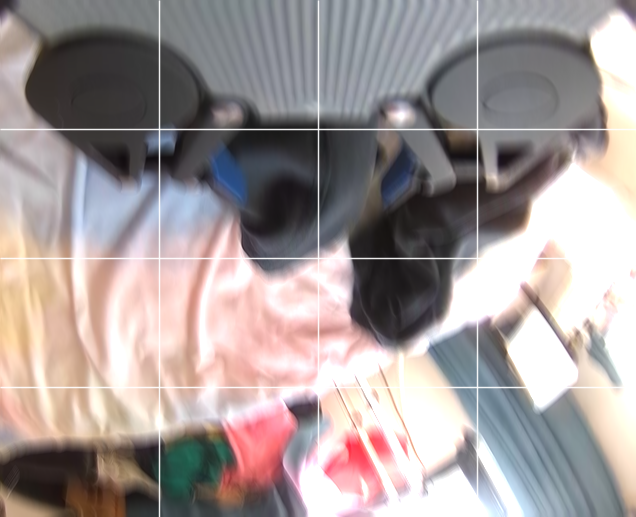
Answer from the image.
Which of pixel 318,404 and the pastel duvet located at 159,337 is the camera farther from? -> pixel 318,404
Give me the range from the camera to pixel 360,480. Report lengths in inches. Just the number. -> 36.9
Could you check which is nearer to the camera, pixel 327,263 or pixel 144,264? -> pixel 144,264
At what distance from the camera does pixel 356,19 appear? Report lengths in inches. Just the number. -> 1.3
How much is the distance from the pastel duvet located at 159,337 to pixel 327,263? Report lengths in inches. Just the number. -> 9.0
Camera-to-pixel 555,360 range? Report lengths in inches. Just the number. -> 36.2
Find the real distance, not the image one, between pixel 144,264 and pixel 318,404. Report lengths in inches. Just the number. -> 43.0
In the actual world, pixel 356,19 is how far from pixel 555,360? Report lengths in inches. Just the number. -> 57.1
